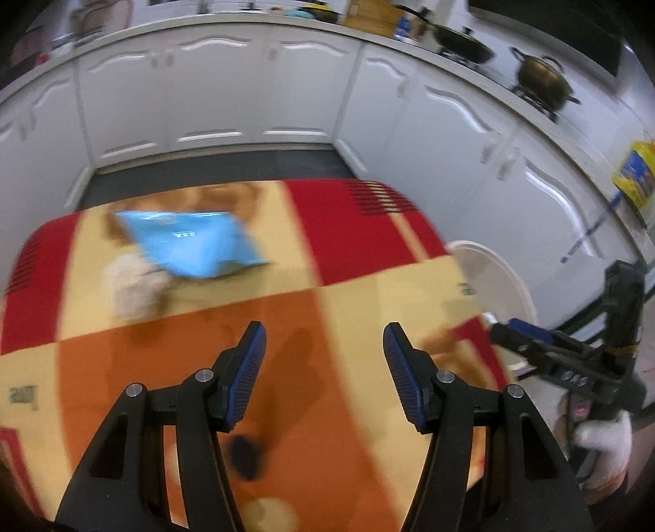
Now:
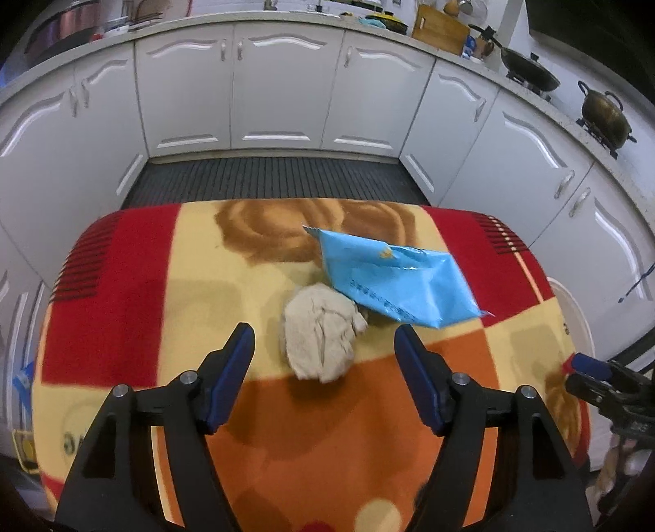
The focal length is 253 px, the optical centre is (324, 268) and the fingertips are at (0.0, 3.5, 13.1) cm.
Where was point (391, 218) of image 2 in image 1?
[235, 194]
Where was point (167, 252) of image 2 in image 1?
[68, 252]
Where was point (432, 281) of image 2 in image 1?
[206, 239]
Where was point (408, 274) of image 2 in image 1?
[187, 236]
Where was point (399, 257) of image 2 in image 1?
[179, 222]
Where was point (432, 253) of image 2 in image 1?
[218, 215]
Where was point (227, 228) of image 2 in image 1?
[111, 224]
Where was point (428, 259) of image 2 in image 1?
[210, 220]
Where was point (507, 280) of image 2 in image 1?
[370, 241]
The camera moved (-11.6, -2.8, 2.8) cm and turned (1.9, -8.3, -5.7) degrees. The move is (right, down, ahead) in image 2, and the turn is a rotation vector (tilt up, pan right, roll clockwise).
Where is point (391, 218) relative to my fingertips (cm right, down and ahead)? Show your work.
In image 1: (235, 194)
Lens distortion: small
Without the rotation = (235, 194) rotated by (-1.9, 8.3, 5.7) degrees = (282, 199)
Disparity in x = 282 - 391 = -109 px
Pixels from centre = 282 - 324 = -42 px
Depth = (focal length · move right - pixels from centre · move ahead) / disparity = (253 · (-11.6) - (-42) · 2.8) / (-109) = (-2934.8 - (-117.6)) / (-109) = -2817.2 / (-109) = 25.8 cm
Right of the camera ≈ 7.2 cm
Down from the camera ≈ -5.3 cm
Offset = (right, down, depth) - fingertips = (7.2, -5.3, 25.8) - (0.0, 3.5, 13.1) = (7.2, -8.8, 12.7) cm
If I closed now, would that point be between the fingertips? no
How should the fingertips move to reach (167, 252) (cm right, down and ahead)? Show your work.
In image 1: (68, 252)
Lens distortion: too large to triangulate
Estimated depth ≈ 18.1 cm
Right of the camera ≈ -13.1 cm
Down from the camera ≈ -1.3 cm
Offset = (right, down, depth) - fingertips = (-13.1, -1.3, 18.1) - (0.0, 3.5, 13.1) = (-13.1, -4.8, 5.0) cm
If I closed now, would that point be between the fingertips? no
